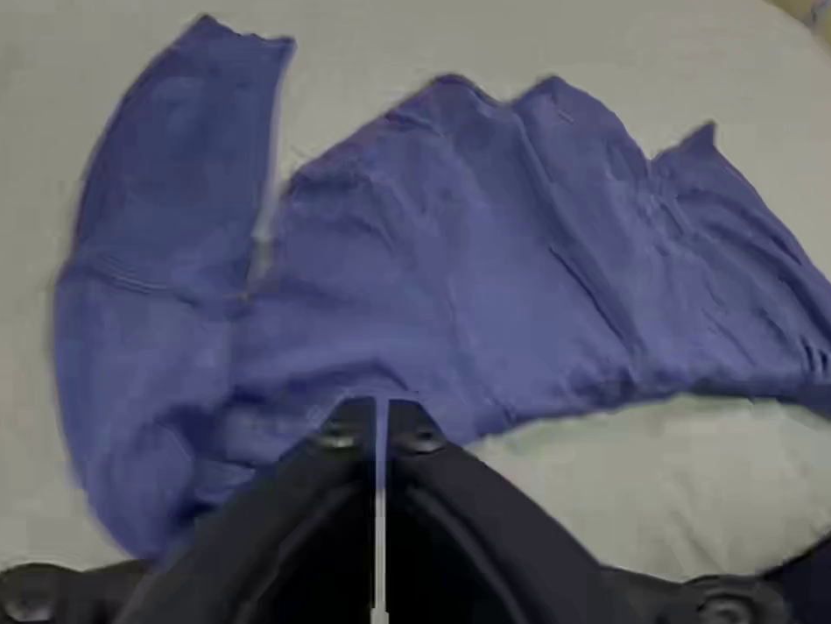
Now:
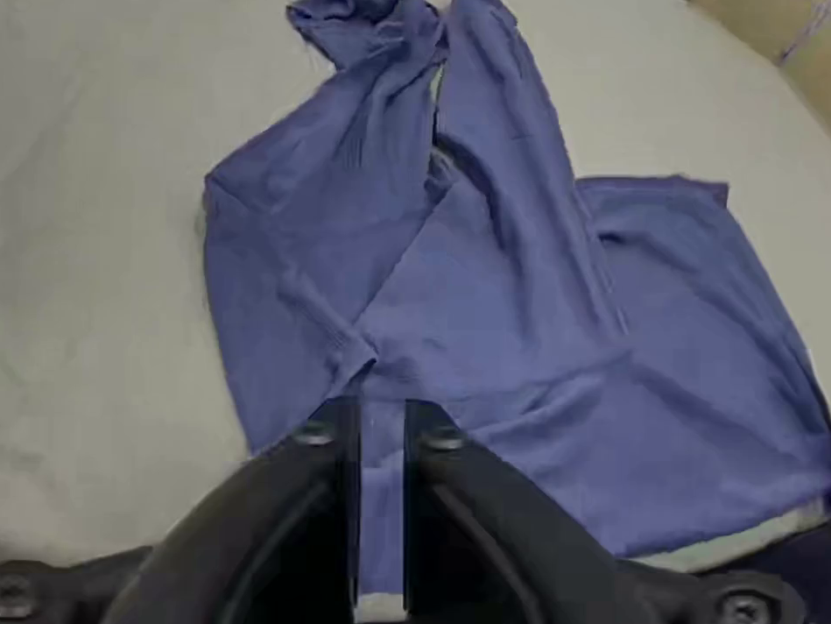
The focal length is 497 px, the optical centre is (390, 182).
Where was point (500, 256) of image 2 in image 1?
[544, 266]
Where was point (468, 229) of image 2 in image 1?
[508, 239]
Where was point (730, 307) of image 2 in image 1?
[787, 297]
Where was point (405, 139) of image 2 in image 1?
[434, 145]
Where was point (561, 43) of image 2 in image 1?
[592, 23]
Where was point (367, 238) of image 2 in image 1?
[398, 259]
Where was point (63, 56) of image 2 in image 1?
[65, 87]
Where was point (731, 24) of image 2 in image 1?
out of view
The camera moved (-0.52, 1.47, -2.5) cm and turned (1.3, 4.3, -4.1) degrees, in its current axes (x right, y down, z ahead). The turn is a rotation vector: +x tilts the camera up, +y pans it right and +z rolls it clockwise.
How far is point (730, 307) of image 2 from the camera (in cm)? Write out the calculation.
In image 1: (787, 297)
Lens distortion: too large to triangulate
Estimated depth ~ 37.2 cm
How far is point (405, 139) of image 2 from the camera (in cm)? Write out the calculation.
In image 1: (434, 145)
Lens distortion: small
With the camera's turn undone = (434, 145) rotated by (-1.3, -4.3, 4.1) degrees = (399, 158)
Disparity in y = 158 - 139 = 19 px
Pixels from centre = 158 - 182 = -24 px
Depth = (focal length * move down - pixels from centre * move ahead) / disparity = (497 * 1.47 - (-24) * (-2.5)) / 19 = (730.59 - 60) / 19 = 670.59 / 19 = 35.3 cm
